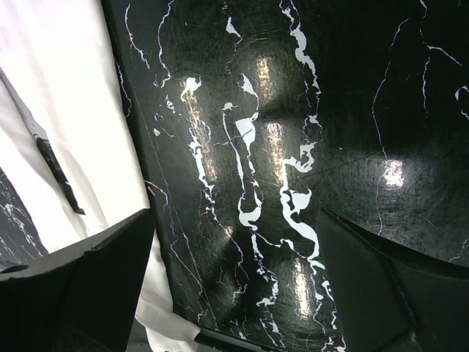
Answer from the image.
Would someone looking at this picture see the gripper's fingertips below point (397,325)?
No

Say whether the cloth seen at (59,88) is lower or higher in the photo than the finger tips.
Higher

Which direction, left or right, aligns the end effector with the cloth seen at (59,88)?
Left

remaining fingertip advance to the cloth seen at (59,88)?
Roughly 137mm

